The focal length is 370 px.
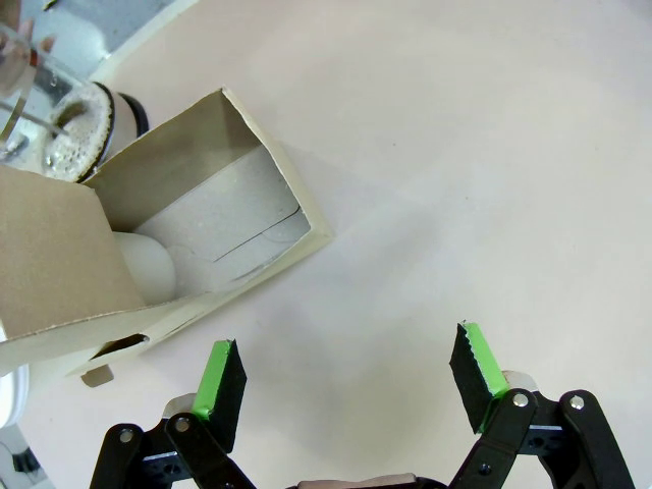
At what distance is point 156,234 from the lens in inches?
10.37

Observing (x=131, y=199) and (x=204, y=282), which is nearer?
(x=131, y=199)

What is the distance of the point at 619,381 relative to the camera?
0.20 m

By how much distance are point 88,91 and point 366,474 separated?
13.02 inches

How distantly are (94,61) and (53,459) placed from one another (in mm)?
424

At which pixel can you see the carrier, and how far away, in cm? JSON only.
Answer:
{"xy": [51, 256], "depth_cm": 11.3}

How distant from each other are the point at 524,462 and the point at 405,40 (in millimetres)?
328

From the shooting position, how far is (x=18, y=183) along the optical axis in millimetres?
113

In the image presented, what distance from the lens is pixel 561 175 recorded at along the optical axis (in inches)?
8.78

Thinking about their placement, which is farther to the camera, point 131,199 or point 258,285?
point 258,285

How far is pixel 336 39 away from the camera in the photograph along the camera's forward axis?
0.25 m

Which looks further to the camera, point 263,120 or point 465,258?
point 263,120

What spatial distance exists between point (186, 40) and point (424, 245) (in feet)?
0.86

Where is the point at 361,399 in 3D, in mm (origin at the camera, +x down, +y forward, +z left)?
(101, 234, -24)

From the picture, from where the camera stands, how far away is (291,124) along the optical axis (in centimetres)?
25.4

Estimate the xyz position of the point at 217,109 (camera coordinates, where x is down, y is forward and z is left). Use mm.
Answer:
(-73, 178, 57)

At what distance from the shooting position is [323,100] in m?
0.25

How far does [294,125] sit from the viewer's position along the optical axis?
253mm
